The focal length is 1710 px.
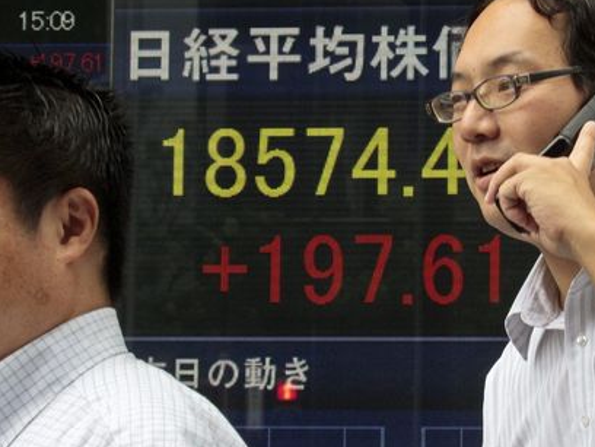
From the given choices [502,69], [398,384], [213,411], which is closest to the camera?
[213,411]

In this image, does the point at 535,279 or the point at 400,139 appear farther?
the point at 400,139

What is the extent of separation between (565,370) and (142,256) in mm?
2582

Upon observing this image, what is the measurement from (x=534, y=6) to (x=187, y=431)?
1.08 meters

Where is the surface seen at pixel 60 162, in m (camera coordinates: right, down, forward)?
(-0.36, -0.09, 2.62)

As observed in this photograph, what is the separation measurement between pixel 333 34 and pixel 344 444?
1260 millimetres

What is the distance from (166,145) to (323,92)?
1.68 ft

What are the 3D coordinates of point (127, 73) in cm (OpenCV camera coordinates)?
(-53, -47, 535)

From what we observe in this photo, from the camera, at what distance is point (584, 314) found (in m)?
2.84

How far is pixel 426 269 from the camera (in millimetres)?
5185

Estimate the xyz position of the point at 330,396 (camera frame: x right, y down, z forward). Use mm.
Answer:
(100, 525, 5185)

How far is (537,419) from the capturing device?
9.64ft

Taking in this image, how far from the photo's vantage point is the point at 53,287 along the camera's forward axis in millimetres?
2556

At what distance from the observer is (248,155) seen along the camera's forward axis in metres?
5.27

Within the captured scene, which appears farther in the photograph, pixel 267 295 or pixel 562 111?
pixel 267 295

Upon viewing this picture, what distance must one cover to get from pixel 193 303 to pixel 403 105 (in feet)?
2.90

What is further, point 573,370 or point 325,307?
point 325,307

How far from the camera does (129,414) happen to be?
2323 millimetres

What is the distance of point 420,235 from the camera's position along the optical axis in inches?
204

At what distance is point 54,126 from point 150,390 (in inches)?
19.2

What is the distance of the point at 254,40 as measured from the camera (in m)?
5.31

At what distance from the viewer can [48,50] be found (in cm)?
537

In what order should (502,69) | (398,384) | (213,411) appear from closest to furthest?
(213,411) → (502,69) → (398,384)
